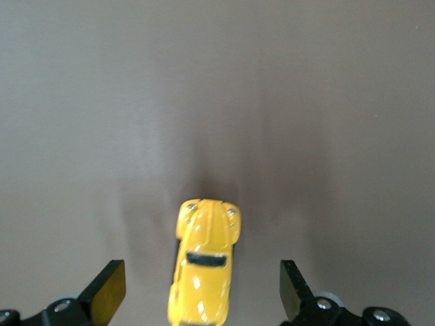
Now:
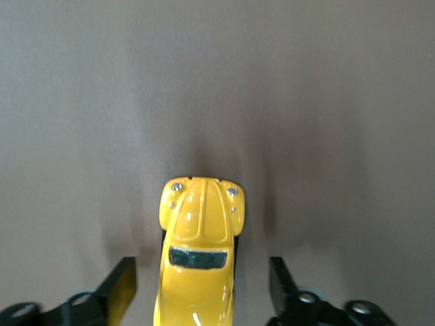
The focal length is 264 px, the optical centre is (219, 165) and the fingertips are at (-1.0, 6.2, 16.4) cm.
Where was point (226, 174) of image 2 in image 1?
[227, 197]
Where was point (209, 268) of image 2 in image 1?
[213, 267]
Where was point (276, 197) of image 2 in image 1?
[264, 215]
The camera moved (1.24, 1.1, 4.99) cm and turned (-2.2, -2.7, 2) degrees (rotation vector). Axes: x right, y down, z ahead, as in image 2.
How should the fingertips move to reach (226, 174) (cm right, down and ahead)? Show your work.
Match in image 1: (227, 197)
Lens distortion: small
Without the rotation = (227, 197) rotated by (2.2, 2.7, -2) degrees = (240, 186)
Disparity in x = 240 - 226 = 14 px
Pixels from centre = 240 - 219 = 21 px
Depth = (focal length * move right - pixels from centre * move ahead) / disparity = (264 * 1.24 - 21 * 4.99) / 14 = (327.36 - 104.79) / 14 = 222.57 / 14 = 15.9 cm
Right of the camera = (x - centre x) * depth / focal length = (226 - 219) * 15.9 / 264 = 0.4 cm
Down from the camera = (y - centre y) * depth / focal length = (174 - 165) * 15.9 / 264 = 0.5 cm
From the fingertips = (right, down, depth) - fingertips = (0.4, 0.5, 15.9) - (-1.0, 6.2, 16.4) = (1.4, -5.7, -0.5) cm
Between the fingers? no
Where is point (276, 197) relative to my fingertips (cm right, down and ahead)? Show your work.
Match in image 1: (264, 215)
Lens distortion: small
Without the rotation = (264, 215) rotated by (2.2, 2.7, -2) degrees = (278, 203)
Disparity in y = 203 - 197 = 6 px, too small to triangulate
Depth by eye ≈ 15.7 cm
Right of the camera = (x - centre x) * depth / focal length = (276 - 219) * 15.7 / 264 = 3.4 cm
Down from the camera = (y - centre y) * depth / focal length = (197 - 165) * 15.7 / 264 = 1.9 cm
From the fingertips = (right, down, depth) - fingertips = (3.4, 1.9, 15.7) - (-1.0, 6.2, 16.4) = (4.4, -4.3, -0.7) cm
Between the fingers? no
